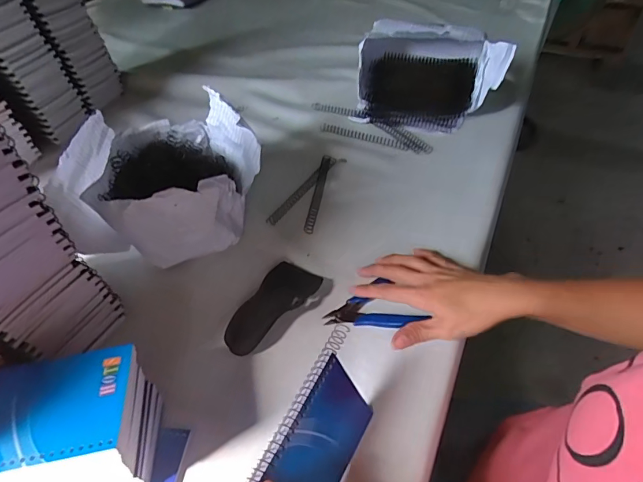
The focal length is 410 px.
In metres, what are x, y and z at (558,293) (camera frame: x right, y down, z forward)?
(0.212, 0.047, 0.367)

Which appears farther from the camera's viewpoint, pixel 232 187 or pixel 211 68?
pixel 211 68

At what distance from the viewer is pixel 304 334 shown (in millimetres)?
429

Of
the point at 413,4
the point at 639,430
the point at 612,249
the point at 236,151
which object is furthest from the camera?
the point at 612,249

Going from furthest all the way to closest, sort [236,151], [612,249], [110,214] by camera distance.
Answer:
[612,249]
[236,151]
[110,214]

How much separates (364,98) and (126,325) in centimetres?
51.6

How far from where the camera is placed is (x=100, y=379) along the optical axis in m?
0.313

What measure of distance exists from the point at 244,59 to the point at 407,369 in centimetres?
71.8

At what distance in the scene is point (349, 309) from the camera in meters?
0.437

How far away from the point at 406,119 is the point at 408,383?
0.443 metres

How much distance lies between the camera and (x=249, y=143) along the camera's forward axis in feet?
1.693

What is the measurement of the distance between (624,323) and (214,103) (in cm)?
52.0

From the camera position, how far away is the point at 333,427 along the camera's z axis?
32.6cm

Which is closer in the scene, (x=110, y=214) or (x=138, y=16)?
(x=110, y=214)

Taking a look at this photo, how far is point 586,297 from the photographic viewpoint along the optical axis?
368mm

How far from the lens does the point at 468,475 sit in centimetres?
45.3

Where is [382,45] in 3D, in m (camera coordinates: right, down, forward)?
(0.106, -0.339, 0.713)

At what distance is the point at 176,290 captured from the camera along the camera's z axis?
0.496 meters

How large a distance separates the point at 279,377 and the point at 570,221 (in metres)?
1.796

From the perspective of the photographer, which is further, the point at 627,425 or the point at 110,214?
the point at 110,214

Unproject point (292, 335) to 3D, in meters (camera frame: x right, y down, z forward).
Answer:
(-0.030, 0.099, 0.431)

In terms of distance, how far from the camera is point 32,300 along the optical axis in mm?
365

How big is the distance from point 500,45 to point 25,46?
0.709 meters
